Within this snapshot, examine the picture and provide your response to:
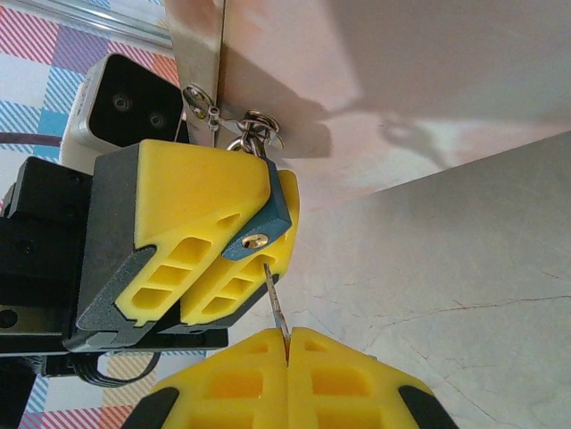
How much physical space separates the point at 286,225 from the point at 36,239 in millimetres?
89

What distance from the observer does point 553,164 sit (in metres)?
0.151

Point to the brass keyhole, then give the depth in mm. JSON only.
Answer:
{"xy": [257, 239], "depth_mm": 104}

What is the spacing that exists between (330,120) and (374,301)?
176 mm

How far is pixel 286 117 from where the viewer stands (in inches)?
4.18

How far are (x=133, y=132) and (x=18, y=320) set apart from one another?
88 mm

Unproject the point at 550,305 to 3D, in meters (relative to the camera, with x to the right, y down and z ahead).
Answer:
(0.112, 0.037, 0.144)

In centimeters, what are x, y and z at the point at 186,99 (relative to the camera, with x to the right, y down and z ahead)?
(-3.0, -3.7, 11.2)

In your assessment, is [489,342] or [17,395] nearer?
[489,342]

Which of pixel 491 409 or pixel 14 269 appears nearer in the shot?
pixel 14 269

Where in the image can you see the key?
(275, 303)

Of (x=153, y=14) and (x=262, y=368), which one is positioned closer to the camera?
(x=262, y=368)

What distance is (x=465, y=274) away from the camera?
18.2 centimetres

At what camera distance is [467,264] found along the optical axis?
0.182 meters

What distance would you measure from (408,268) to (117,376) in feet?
2.037

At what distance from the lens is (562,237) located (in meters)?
0.144

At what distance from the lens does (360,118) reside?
9.4cm

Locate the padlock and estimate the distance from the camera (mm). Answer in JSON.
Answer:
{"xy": [268, 222], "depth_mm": 97}

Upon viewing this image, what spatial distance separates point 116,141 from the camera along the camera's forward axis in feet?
0.507

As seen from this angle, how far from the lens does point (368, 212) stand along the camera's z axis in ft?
0.865
